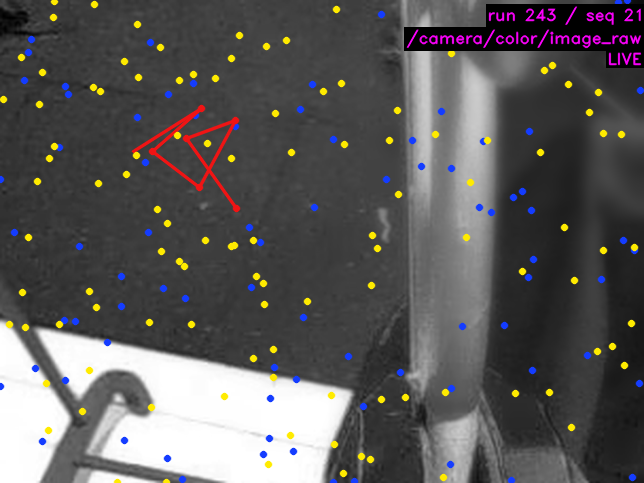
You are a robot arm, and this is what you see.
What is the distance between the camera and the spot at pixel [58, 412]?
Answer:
1.01 m from the camera.
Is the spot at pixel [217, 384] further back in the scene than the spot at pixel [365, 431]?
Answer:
Yes.
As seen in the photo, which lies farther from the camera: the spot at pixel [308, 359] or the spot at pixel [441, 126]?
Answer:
Probably the spot at pixel [308, 359].
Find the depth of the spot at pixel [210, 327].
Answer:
Its depth is about 1.07 m.
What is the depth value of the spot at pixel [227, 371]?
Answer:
1.02 m, roughly.
